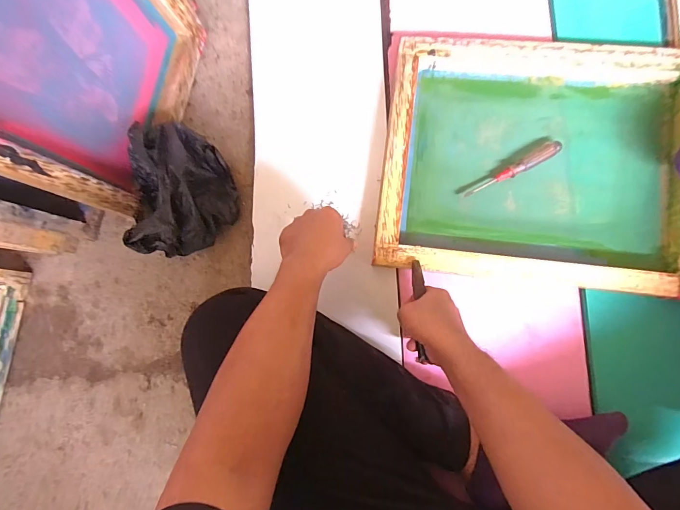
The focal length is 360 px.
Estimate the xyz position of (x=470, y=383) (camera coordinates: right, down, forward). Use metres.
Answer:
(0.141, 0.142, 0.408)

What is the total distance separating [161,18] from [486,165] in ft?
1.88

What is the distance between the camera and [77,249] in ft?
2.02

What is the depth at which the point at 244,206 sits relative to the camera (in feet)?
2.06

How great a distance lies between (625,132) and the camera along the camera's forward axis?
61.2 cm

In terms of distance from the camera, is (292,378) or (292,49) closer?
(292,378)

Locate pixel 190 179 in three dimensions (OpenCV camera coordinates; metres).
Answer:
(-0.228, -0.113, 0.534)

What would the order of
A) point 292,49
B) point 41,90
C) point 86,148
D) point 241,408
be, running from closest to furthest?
point 241,408 < point 41,90 < point 86,148 < point 292,49

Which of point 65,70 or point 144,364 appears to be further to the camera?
point 144,364

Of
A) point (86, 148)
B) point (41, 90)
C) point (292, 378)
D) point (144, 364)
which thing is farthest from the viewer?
point (144, 364)

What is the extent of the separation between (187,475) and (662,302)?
670 mm

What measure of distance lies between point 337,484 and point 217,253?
0.40 metres

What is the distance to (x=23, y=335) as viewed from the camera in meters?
0.59

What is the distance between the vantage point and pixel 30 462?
55.7cm

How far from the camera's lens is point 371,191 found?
24.21 inches

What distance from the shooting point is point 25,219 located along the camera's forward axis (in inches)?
19.03

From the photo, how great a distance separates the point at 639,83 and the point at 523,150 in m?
0.20

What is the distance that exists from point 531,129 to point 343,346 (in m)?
0.46

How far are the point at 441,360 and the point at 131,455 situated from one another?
0.52 metres

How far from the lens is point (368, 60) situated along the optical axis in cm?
64.3

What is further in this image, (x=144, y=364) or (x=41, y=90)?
(x=144, y=364)

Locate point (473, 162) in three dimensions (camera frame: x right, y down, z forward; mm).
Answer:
(212, -148, 615)

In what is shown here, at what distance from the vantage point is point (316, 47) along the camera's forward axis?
0.66m
